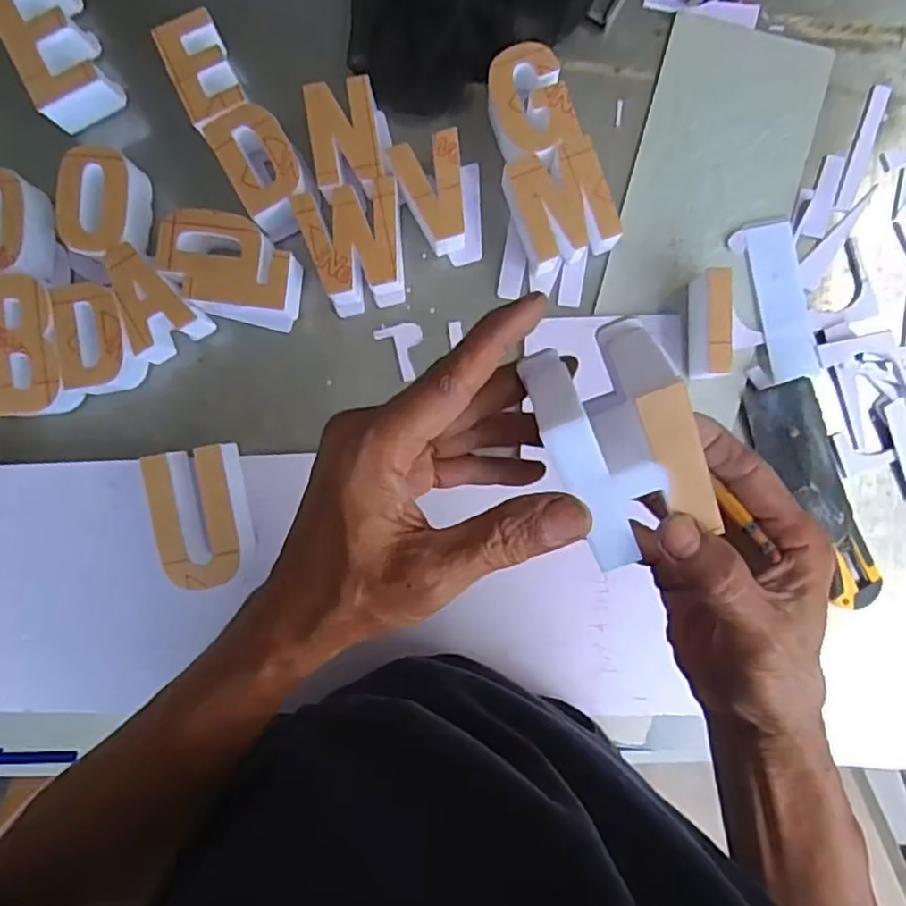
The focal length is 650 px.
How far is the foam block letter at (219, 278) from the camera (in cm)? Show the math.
Edges: (155, 248), (301, 283)
Real size ~ 12.4 cm
Apparent size = sqrt((301 - 155)**2 + (283 - 248)**2) = 150 px
Depth = focal length * real size / apparent size = 650 * 12.4 / 150 = 53.7 cm
